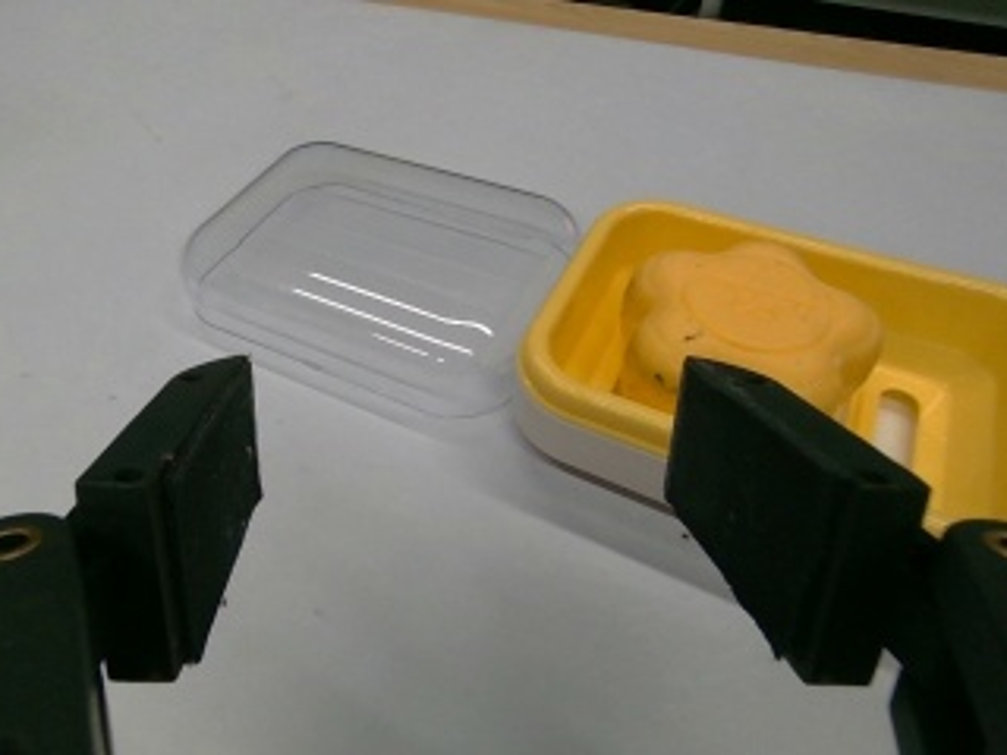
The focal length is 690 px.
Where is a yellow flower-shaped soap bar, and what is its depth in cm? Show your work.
Position in the image: (737, 306)
Endpoints: (627, 327), (879, 327)
Span in the image = 879 - 627 = 252 px
True span ≈ 6.1 cm
Distance = focal length * true span / span in the image = 690 * 6.1 / 252 = 16.7 cm
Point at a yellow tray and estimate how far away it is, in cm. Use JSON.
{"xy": [973, 372], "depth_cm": 19.4}
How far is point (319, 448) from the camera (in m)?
0.210
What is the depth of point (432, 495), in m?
0.197
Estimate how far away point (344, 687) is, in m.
0.165
